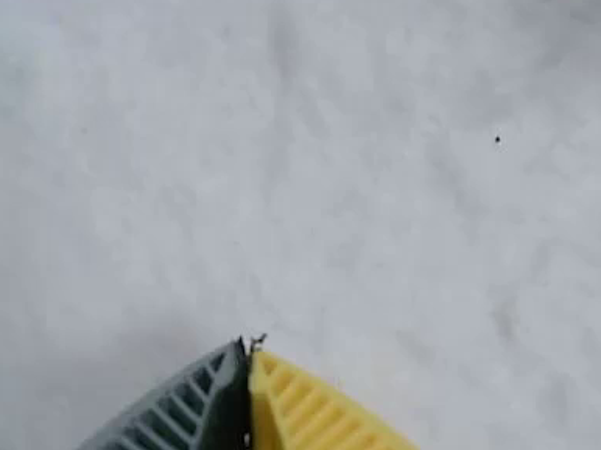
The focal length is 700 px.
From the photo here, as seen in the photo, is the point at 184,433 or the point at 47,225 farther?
the point at 47,225

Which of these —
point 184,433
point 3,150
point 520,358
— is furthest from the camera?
point 3,150

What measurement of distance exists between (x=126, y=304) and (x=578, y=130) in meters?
0.10

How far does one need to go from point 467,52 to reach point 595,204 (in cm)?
4.1

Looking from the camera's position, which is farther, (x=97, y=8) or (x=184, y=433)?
(x=97, y=8)

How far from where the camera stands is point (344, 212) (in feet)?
0.48

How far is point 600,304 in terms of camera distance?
0.451 feet

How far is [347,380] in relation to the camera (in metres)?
0.14

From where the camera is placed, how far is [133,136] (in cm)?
15.7

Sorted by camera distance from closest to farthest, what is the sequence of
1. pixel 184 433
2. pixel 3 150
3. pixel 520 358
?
1. pixel 184 433
2. pixel 520 358
3. pixel 3 150

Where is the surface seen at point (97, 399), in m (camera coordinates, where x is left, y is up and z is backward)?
(0.043, -0.037, -0.148)

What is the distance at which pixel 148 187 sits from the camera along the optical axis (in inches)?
6.08

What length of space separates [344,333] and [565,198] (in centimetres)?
5.2

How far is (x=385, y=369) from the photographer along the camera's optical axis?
5.53 inches

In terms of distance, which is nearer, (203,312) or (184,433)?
(184,433)

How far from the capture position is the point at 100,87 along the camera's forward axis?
0.16 m

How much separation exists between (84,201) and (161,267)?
23mm

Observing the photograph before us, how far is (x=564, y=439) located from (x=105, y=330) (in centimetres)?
9.6

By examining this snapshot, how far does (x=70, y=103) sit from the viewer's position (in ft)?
0.53

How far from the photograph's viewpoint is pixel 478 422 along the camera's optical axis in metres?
0.14

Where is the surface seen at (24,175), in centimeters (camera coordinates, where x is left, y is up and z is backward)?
(6.2, 1.1, -15.9)

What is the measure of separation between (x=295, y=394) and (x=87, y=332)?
56mm

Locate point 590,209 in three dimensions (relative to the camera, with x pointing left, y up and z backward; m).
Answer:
(-0.058, 0.003, -0.141)
